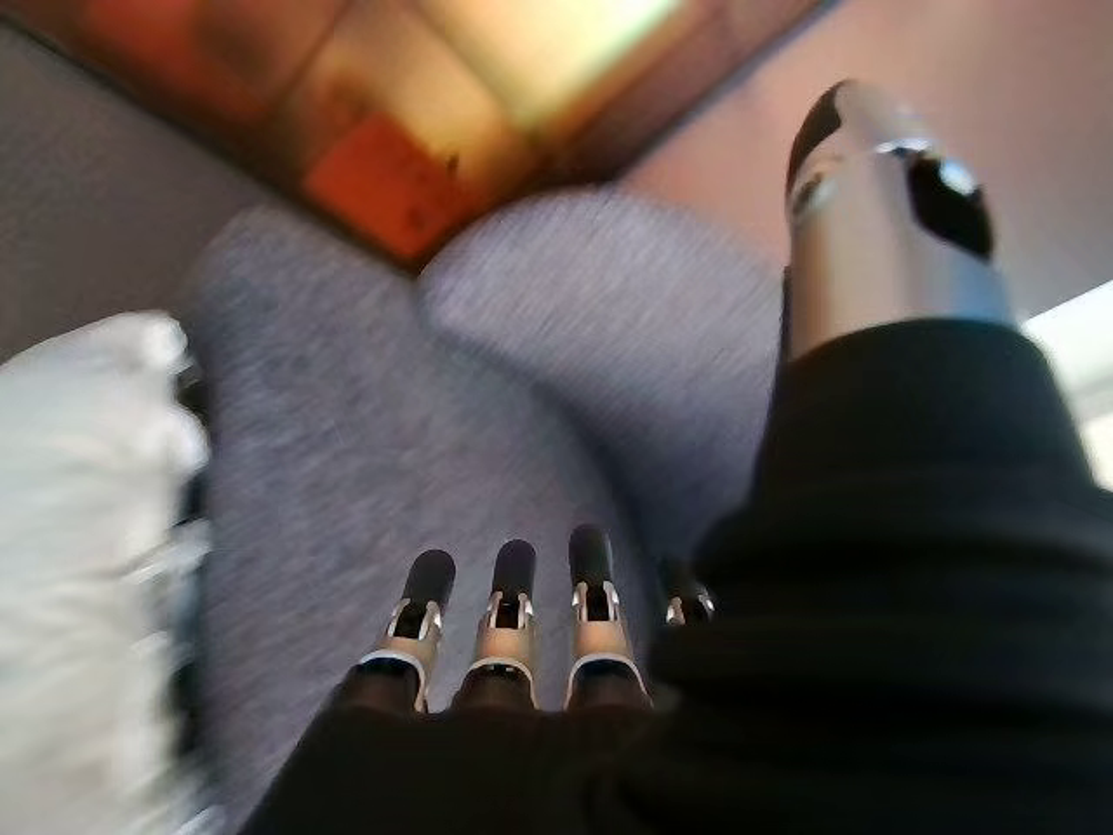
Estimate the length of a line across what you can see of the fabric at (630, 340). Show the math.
Physical size ≈ 29.2 cm
Edges: (563, 405), (735, 242)
Size in the image = √((735 - 563)² + (405 - 242)²) = 237 px
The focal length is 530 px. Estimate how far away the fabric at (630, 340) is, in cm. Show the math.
Distance = focal length × physical size / size in the image = 530 × 29.2 / 237 = 65.3 cm
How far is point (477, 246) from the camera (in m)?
0.54
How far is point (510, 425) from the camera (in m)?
0.58
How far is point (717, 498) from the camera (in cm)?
71.8
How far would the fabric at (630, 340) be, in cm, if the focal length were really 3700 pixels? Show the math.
Distance = focal length × physical size / size in the image = 3700 × 29.2 / 237 = 455.9 cm
